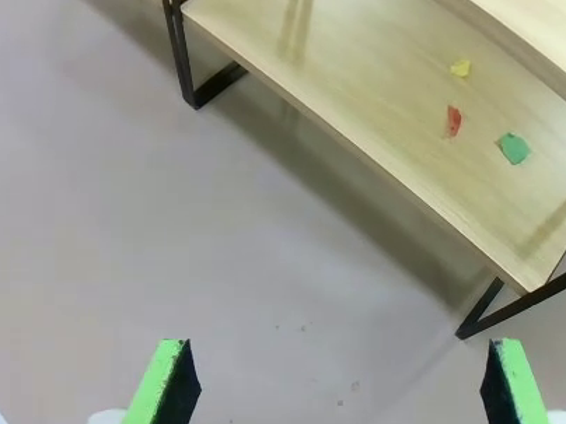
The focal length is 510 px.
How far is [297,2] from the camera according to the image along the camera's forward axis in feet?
1.484

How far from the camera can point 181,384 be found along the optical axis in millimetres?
126

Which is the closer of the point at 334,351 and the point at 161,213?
the point at 334,351

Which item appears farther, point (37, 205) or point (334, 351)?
point (37, 205)

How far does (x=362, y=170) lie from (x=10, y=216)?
41.0 centimetres

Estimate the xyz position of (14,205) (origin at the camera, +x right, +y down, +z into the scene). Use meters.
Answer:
(-0.314, -0.010, 0.535)

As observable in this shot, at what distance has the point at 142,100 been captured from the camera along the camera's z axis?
0.594 meters

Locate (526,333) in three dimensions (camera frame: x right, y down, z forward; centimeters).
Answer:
(26.1, 13.1, 49.0)

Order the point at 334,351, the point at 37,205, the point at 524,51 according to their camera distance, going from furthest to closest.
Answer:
1. the point at 37,205
2. the point at 334,351
3. the point at 524,51

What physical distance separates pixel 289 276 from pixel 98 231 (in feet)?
0.697

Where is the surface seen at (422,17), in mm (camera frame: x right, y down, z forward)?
(131, -188, 447)

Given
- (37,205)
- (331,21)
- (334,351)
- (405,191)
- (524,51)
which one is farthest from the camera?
(37,205)

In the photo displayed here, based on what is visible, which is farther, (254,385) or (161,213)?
(161,213)

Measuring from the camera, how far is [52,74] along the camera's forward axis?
60.8 cm

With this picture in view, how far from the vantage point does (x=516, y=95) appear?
0.413 metres

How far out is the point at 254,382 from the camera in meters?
0.470

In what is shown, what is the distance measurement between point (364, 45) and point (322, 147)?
0.164 meters

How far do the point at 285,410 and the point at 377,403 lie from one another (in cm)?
9.1

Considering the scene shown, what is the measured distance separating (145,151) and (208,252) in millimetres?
145

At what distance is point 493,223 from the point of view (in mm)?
364

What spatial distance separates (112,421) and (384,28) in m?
0.422

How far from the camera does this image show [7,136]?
57.1 cm

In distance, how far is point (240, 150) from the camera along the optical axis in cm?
56.9
